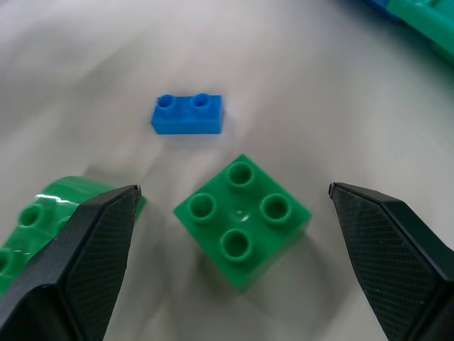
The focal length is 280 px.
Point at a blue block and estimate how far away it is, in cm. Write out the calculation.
Location: (197, 114)
Edges: (152, 113), (223, 113)
Apparent size = 223 − 152 = 71 px
True size ≈ 3.1 cm
Distance = focal length × true size ÷ apparent size = 280 × 3.1 ÷ 71 = 12.2 cm
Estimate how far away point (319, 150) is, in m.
0.11
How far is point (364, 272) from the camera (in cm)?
8.0
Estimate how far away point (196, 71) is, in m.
0.15
